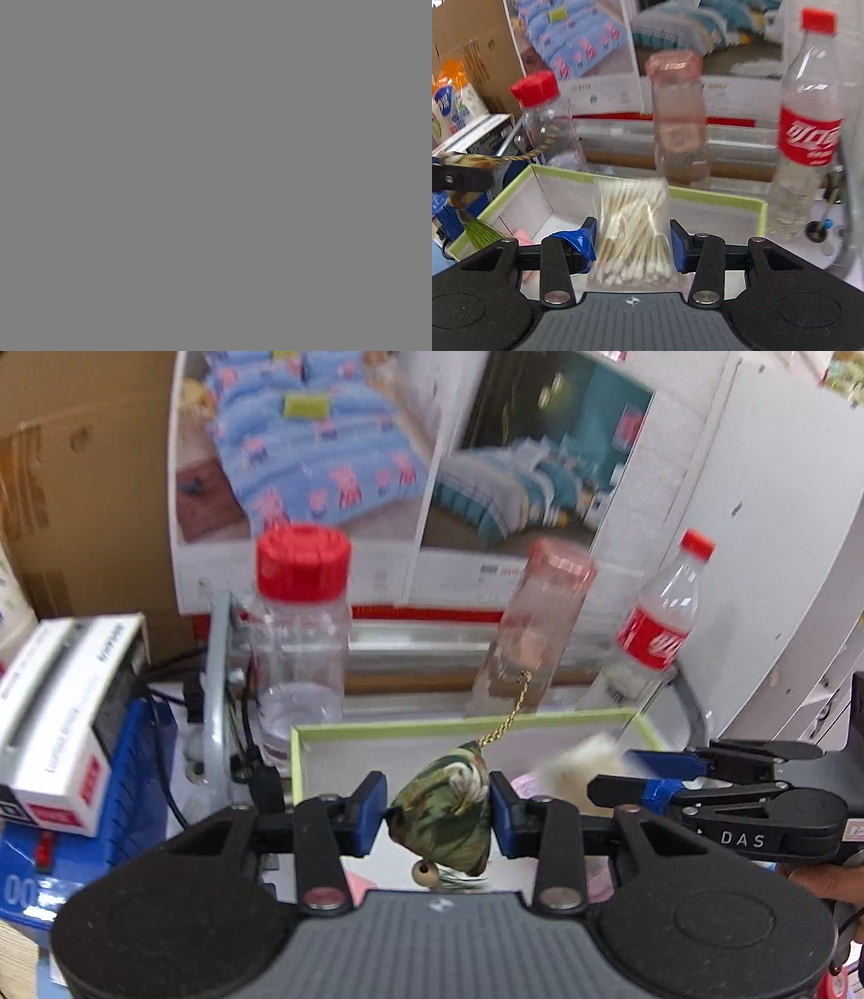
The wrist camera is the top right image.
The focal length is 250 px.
Looking at this photo, what's the depth of the point at (816, 17)? Round it. Reply in plain English. Answer: The point at (816, 17) lies at roughly 13 centimeters from the camera.
What's the spatial distance between the point at (602, 121) and the tassel located at (481, 233)? Round it. Reply in plain English. Answer: Measured point to point, the point at (602, 121) and the tassel located at (481, 233) are 22 centimeters apart.
depth from camera for the point at (774, 250)
Round it. Reply in plain English. Answer: From the viewpoint of this photo, the point at (774, 250) is 8 centimeters away.
